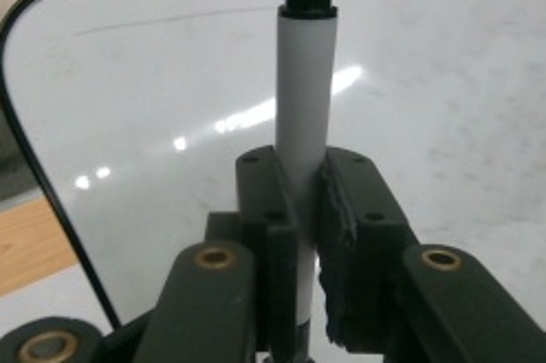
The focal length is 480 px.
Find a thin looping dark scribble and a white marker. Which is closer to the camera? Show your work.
Thin looping dark scribble: at (219, 14), depth ≈ 17.3 cm
White marker: at (309, 12), depth ≈ 9.1 cm
Compare the depths: 9.1 < 17.3
Closer: white marker
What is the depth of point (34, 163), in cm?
15.1
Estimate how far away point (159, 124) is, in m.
0.17
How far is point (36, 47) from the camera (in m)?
0.15
